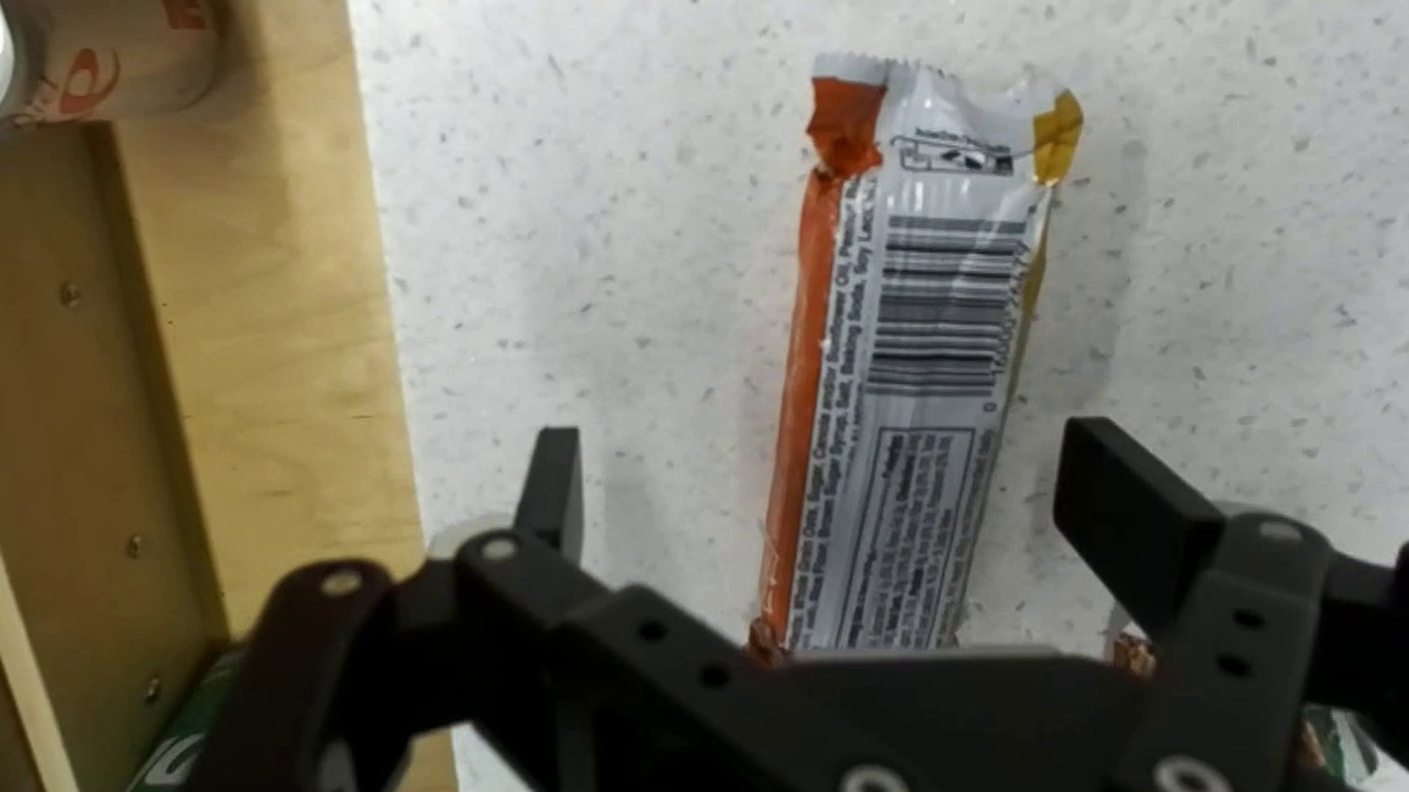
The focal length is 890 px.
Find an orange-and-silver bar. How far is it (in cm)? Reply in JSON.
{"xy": [901, 417], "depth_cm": 15.8}
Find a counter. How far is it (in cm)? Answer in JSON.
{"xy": [571, 198], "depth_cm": 17.3}
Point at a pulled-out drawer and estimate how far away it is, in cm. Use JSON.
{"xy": [266, 330], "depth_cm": 34.7}
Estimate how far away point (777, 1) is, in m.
0.160
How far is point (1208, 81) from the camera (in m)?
0.163
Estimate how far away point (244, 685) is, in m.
0.087
